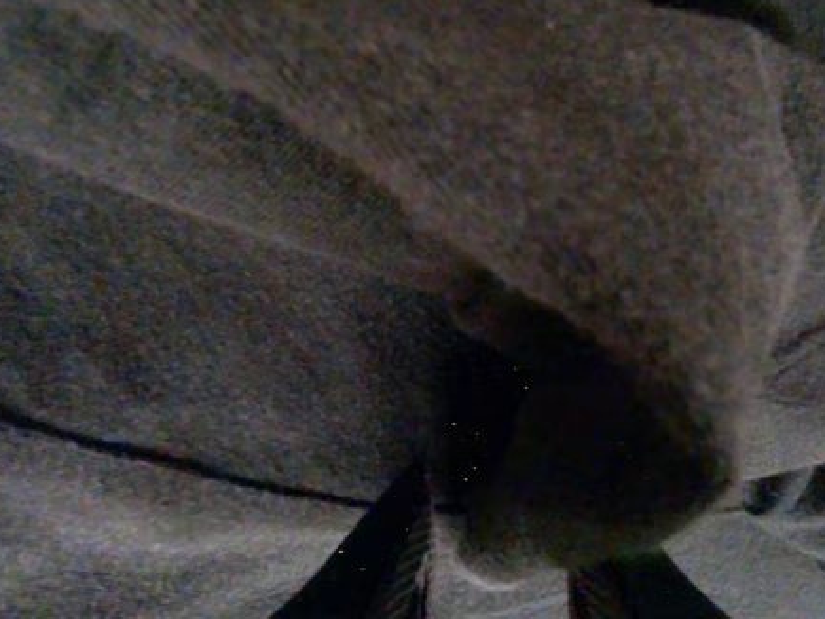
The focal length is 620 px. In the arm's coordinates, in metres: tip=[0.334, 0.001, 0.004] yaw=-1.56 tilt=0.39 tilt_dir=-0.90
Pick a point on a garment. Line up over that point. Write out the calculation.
Garment: at (744, 141)
Going straight down, the gripper lands at: (498, 496)
Offset right in the picture ≈ 0.019 m
Offset up in the picture ≈ 0.054 m
Picture right, in the arm's axes = (cos(yaw), sin(yaw)) = (cos(-1.56), sin(-1.56)) = (0.011, -1.000)
Picture up, in the arm's axes = (-sin(yaw), cos(yaw)) = (1.000, 0.011)
Move = offset right * picture right + offset up * picture up = 0.019 * (0.011, -1.000) + 0.054 * (1.000, 0.011) = (0.054, -0.018) m
Goal = tip + move = (0.334, 0.001) + (0.054, -0.018) = (0.388, -0.017) m
Length of the move = sqrt(0.054^2 + (-0.018)^2) = 0.057 m
Already lined up (within 0.02 m)? 0.057 >= 0.02, so no
